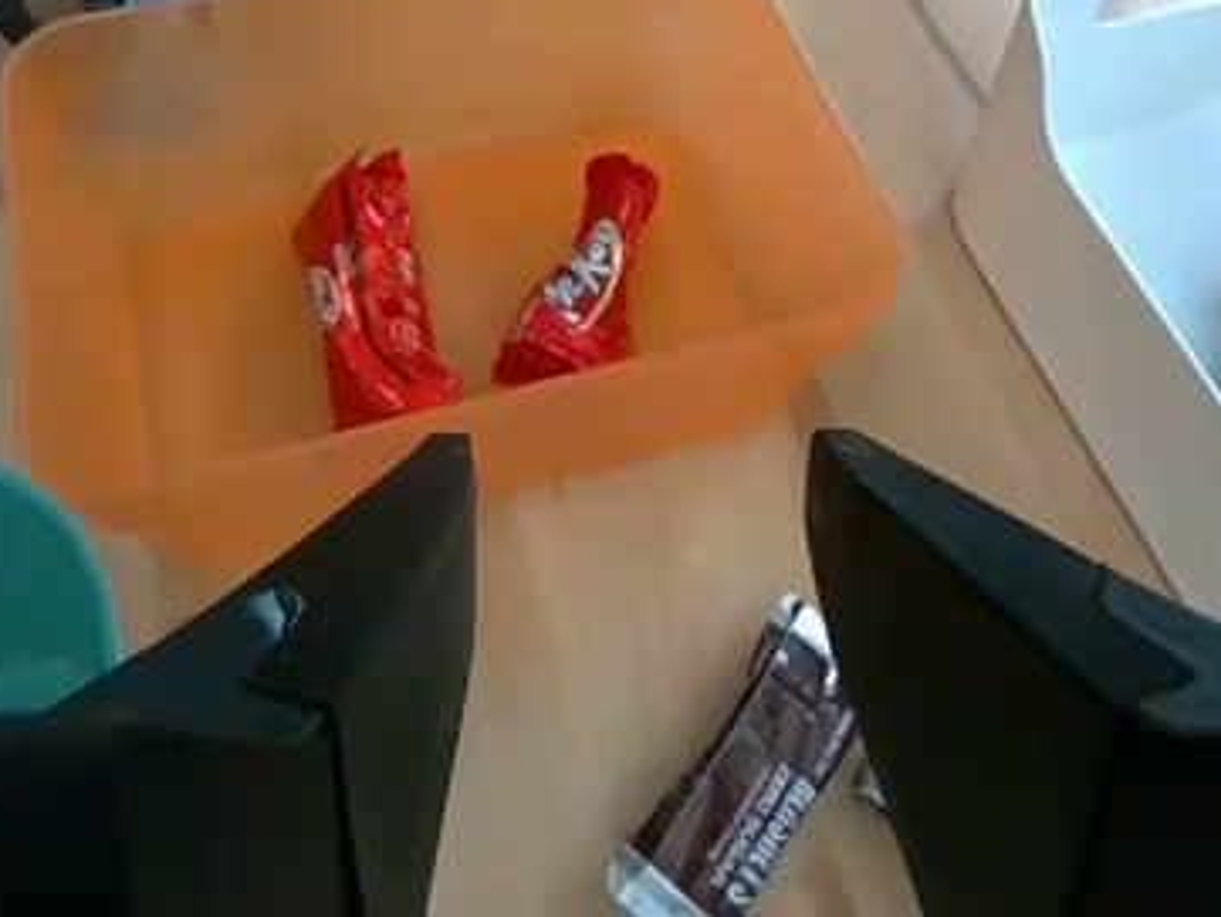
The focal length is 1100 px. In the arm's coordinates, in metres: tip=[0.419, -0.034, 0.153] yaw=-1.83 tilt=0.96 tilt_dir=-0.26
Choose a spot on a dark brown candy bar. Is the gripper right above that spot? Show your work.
Dark brown candy bar: at (695, 864)
Where the gripper would land: (609, 795)
Error right in the image ≈ 0.016 m
Error up in the image ≈ -0.015 m
Image right, in the arm's axes = (cos(yaw), sin(yaw)) = (cos(-1.83), sin(-1.83)) = (-0.256, -0.967)
Image up, in the arm's axes = (-sin(yaw), cos(yaw)) = (0.967, -0.256)
Move = error right × image right + error up × image up = 0.016 × (-0.256, -0.967) + (-0.015) × (0.967, -0.256) = (-0.019, -0.012) m
New position = tip + move = (0.419, -0.034) + (-0.019, -0.012) = (0.400, -0.046) m
Distance to move = √((-0.019)² + (-0.012)²) = 0.022 m
Lined up (within 0.02 m)? 0.022 ≥ 0.02, so no
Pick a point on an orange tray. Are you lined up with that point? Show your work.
Orange tray: at (522, 55)
Where the gripper would land: (609, 795)
Error right in the image ≈ -0.023 m
Error up in the image ≈ 0.184 m
Image right, in the arm's axes = (cos(yaw), sin(yaw)) = (cos(-1.83), sin(-1.83)) = (-0.256, -0.967)
Image up, in the arm's axes = (-sin(yaw), cos(yaw)) = (0.967, -0.256)
Move = error right × image right + error up × image up = -0.023 × (-0.256, -0.967) + 0.184 × (0.967, -0.256) = (0.184, -0.025) m
New position = tip + move = (0.419, -0.034) + (0.184, -0.025) = (0.603, -0.059) m
Distance to move = √(0.184² + (-0.025)²) = 0.186 m
Lined up (within 0.02 m)? 0.186 ≥ 0.02, so no
